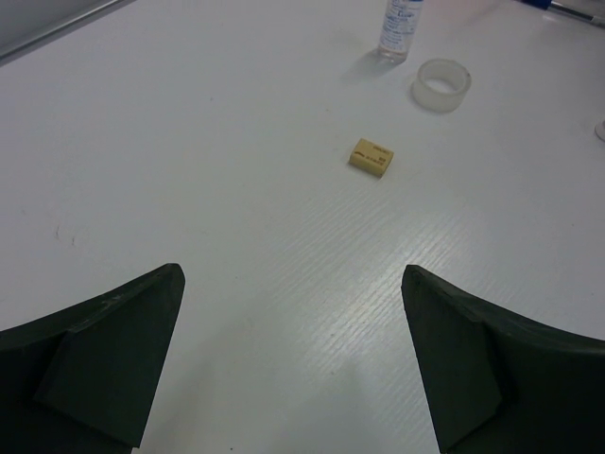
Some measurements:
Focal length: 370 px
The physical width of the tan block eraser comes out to 3.2cm.
